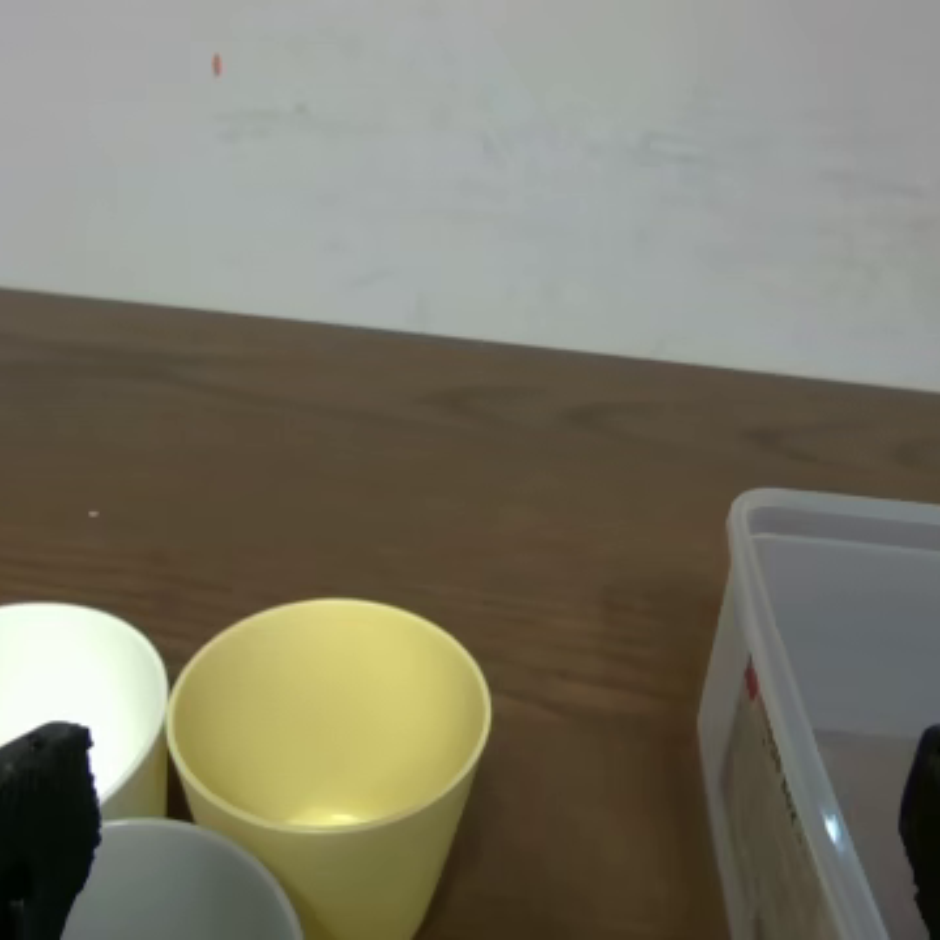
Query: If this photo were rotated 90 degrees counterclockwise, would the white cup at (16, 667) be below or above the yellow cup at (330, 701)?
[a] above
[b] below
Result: b
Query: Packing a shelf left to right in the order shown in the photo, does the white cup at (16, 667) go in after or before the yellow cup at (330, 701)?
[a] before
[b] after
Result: a
